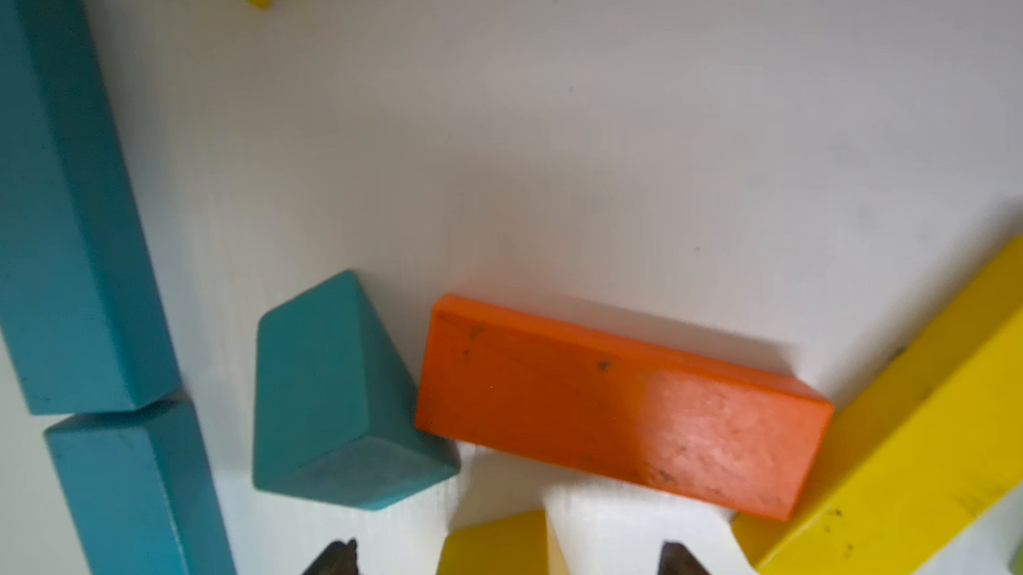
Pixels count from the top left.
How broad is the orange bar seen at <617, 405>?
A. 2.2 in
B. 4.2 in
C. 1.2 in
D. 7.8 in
C

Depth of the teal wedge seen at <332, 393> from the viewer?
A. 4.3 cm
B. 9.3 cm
B

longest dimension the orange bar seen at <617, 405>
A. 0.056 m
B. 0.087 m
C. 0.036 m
B

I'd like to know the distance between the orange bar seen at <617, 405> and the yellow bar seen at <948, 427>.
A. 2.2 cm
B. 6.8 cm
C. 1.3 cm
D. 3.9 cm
B

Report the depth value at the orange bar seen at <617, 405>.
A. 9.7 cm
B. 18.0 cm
A

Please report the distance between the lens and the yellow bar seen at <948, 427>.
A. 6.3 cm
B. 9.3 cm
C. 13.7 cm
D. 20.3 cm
B

